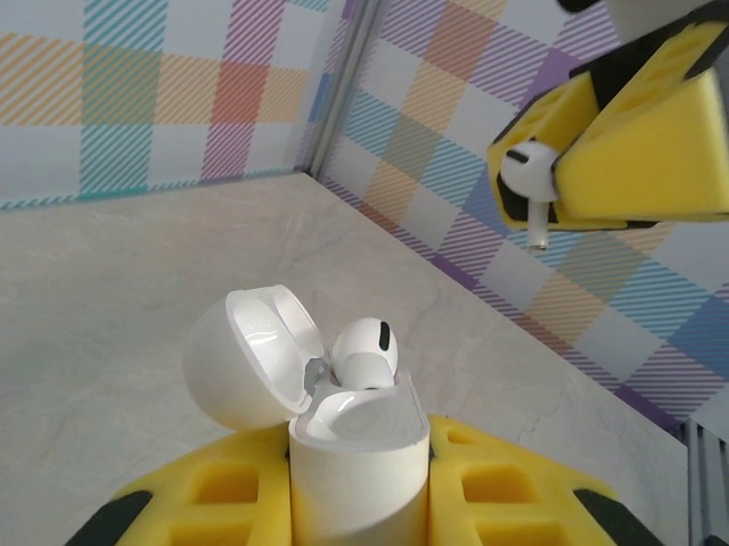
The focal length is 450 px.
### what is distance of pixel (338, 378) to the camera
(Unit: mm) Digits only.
89

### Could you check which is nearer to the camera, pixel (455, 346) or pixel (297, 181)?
pixel (455, 346)

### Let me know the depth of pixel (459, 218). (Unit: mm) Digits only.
750

